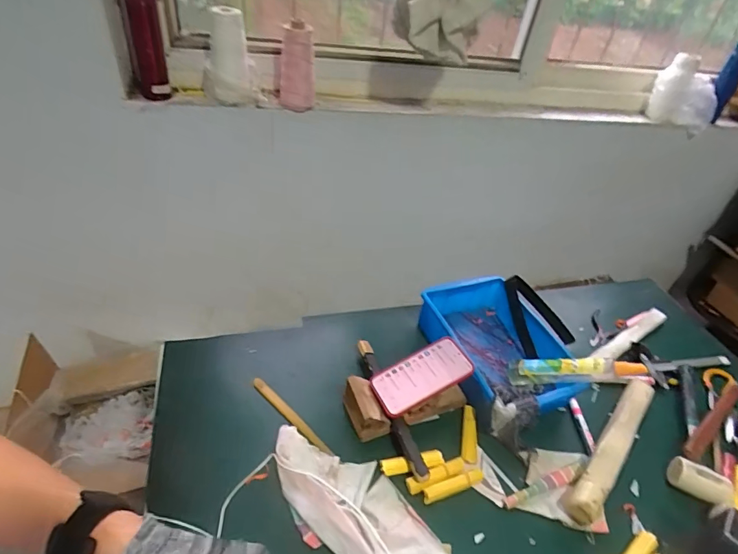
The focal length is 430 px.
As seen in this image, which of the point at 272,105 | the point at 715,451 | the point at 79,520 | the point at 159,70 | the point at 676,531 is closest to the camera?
the point at 79,520

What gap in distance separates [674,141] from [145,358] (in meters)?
1.704

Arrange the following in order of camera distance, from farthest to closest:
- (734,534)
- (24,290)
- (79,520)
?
1. (24,290)
2. (734,534)
3. (79,520)

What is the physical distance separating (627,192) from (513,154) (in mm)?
482

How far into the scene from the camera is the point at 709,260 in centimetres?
157.2

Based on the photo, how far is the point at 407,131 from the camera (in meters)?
1.175

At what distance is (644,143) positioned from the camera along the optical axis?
1.337 meters

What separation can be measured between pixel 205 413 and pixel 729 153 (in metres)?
1.726

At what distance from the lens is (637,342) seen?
90.1 centimetres

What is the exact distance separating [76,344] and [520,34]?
1.532 metres

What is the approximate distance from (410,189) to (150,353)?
3.163 feet

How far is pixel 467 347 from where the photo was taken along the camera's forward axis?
84.9cm

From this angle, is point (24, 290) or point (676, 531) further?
point (24, 290)

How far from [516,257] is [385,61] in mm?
987

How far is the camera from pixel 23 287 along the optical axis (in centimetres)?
120.9

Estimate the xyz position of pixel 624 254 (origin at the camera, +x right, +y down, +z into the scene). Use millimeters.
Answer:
(987, -89, 1661)

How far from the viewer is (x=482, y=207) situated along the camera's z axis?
154.4cm

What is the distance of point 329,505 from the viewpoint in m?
0.582

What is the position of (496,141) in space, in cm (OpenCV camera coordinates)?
(37.3, -39.6, 125.3)

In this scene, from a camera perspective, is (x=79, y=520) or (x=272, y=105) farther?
(x=272, y=105)

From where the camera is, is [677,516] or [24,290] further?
[24,290]

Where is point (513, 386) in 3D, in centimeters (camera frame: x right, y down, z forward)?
(25.8, 19.5, 76.8)

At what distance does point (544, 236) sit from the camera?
1.638m
